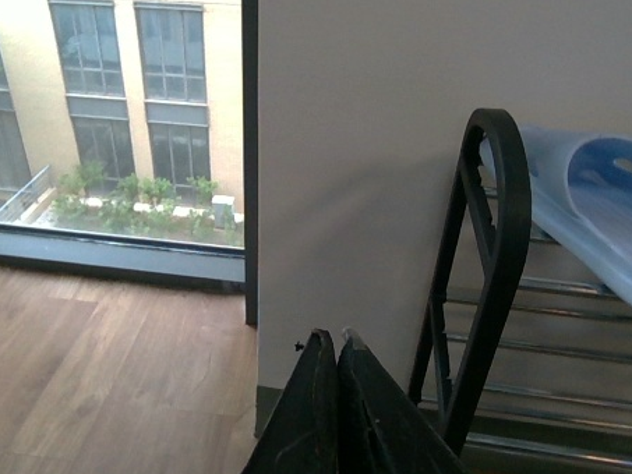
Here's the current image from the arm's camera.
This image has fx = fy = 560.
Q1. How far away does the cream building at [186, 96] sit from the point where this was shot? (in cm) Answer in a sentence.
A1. In this image, the depth of the cream building at [186, 96] is roughly 100.0 centimetres.

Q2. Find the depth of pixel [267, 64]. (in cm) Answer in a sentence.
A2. Pixel [267, 64] appears at a camera distance of 49.0 centimetres.

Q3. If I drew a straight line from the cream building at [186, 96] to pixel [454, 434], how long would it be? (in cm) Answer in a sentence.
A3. The direct distance between the cream building at [186, 96] and pixel [454, 434] works out to 77.8 centimetres.

